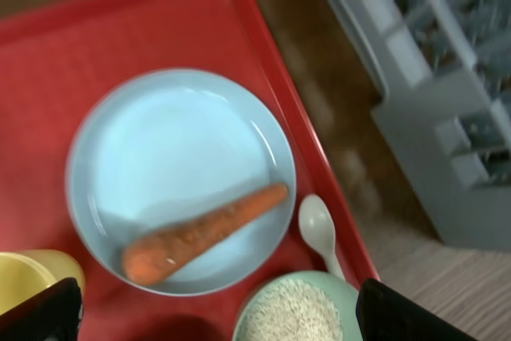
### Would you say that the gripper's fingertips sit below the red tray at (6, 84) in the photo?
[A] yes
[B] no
A

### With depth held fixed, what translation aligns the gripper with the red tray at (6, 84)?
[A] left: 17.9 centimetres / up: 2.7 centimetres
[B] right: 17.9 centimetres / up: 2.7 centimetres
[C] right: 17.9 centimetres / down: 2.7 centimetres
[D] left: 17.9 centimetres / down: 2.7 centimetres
A

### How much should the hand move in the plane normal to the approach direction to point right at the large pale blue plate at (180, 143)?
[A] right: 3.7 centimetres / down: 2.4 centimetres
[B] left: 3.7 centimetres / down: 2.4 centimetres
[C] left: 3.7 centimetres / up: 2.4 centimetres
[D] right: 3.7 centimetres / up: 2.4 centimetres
B

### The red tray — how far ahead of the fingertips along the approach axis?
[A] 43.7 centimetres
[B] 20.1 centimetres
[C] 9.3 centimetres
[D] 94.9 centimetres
B

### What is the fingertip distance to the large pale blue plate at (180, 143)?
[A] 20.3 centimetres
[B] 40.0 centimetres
A

